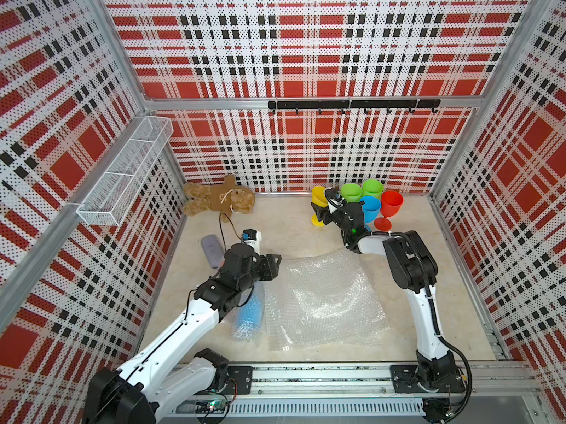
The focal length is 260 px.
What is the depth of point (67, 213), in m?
0.605
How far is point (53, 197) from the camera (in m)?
0.595
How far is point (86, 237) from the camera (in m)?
0.684
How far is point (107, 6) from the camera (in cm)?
71.4
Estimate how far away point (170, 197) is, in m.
1.125
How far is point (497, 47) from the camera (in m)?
0.797
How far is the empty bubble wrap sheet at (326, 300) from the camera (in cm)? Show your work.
True size ≈ 34.5 cm
Endpoints: (323, 250), (330, 349)
Size in the image = √((330 - 323)² + (349 - 250)²) = 99 px
Distance = focal length × true size / size in the image = 260 × 34.5 / 99 = 90.6 cm
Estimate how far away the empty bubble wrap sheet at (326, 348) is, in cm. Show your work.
True size ≈ 35.6 cm
Endpoints: (269, 350), (382, 346)
Size in the image = √((382 - 269)² + (350 - 346)²) = 113 px
Distance = focal length × true size / size in the image = 260 × 35.6 / 113 = 81.9 cm
